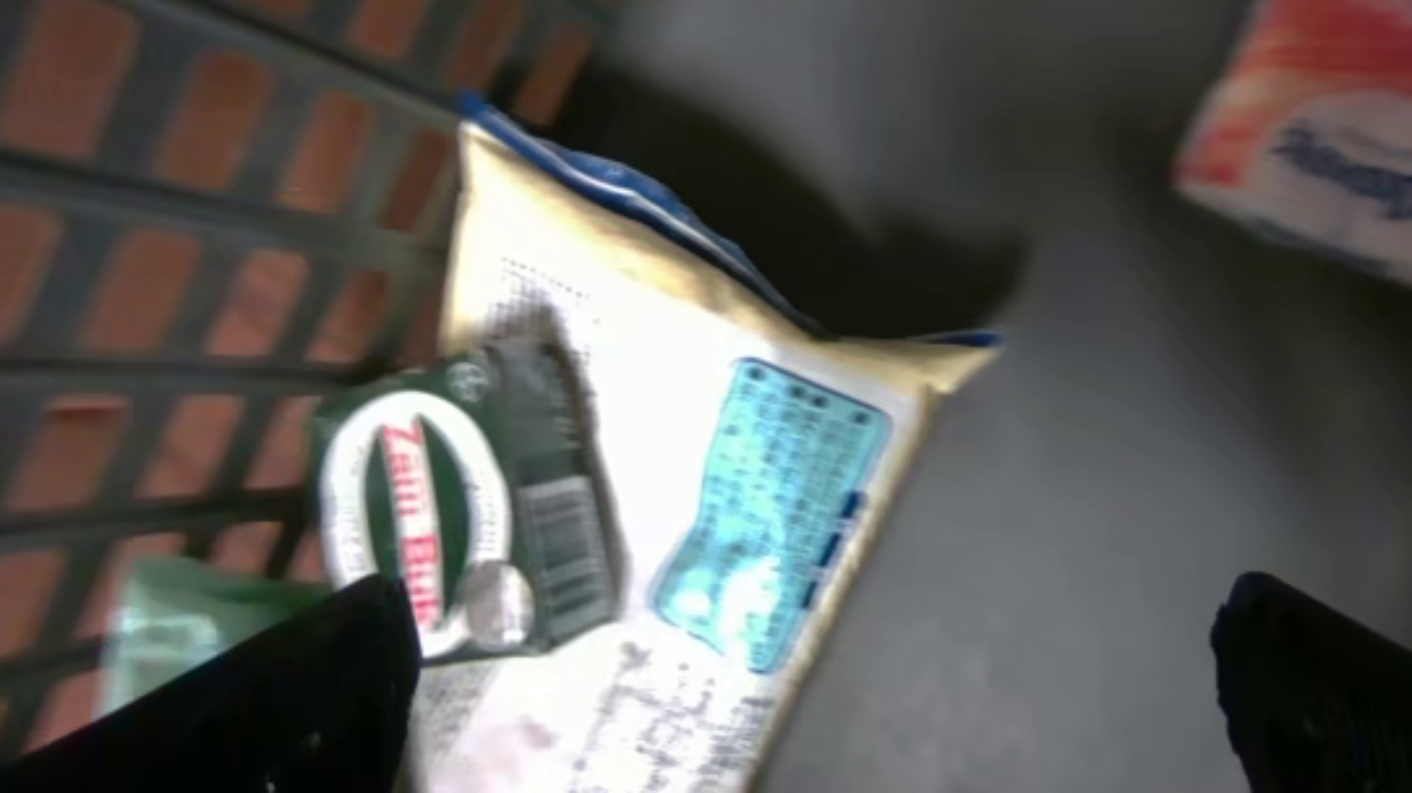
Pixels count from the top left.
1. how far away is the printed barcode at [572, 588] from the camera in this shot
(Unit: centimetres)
17.2
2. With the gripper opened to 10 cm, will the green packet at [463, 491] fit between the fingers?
yes
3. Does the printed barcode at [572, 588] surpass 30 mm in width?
no
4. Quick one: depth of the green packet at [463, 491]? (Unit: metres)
0.173
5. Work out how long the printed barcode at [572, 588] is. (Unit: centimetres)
3.0
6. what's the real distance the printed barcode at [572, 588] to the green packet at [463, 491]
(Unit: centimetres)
3.0
